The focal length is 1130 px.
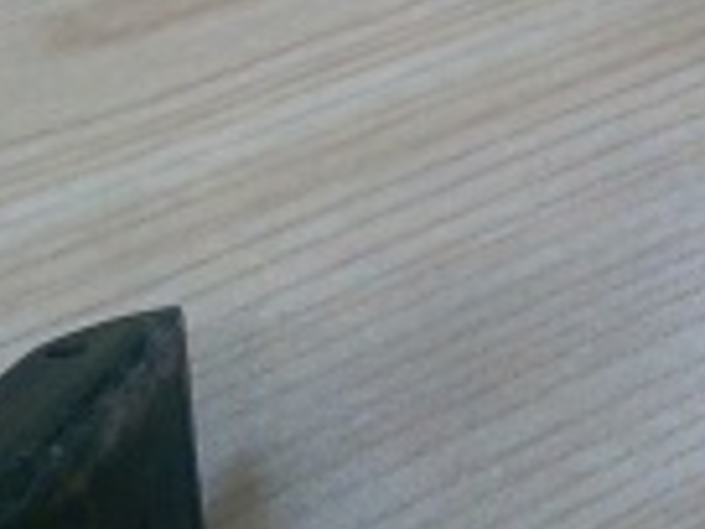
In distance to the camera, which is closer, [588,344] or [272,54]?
[588,344]

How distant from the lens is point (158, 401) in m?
0.09

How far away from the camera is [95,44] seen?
14.1cm

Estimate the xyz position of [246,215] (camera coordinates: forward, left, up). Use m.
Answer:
(0.126, 0.011, 0.005)

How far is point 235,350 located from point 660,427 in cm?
4.4

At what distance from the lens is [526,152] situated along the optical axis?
4.97 inches

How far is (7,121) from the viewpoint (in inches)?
5.37

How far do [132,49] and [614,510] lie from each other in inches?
3.08

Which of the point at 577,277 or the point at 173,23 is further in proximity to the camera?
the point at 173,23

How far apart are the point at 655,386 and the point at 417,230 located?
0.03 metres

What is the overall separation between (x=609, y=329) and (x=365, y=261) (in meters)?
0.03

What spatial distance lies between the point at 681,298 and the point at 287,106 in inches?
1.97

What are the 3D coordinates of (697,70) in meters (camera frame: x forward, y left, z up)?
(0.129, -0.041, 0.023)

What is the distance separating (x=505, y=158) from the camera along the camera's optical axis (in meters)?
0.13

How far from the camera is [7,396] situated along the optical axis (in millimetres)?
81

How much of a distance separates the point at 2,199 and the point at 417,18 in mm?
51

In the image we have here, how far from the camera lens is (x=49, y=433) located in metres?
0.07

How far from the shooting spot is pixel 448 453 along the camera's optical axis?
110mm

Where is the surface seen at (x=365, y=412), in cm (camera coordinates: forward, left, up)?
(11.3, -0.2, -1.5)

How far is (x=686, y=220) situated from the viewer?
0.391ft
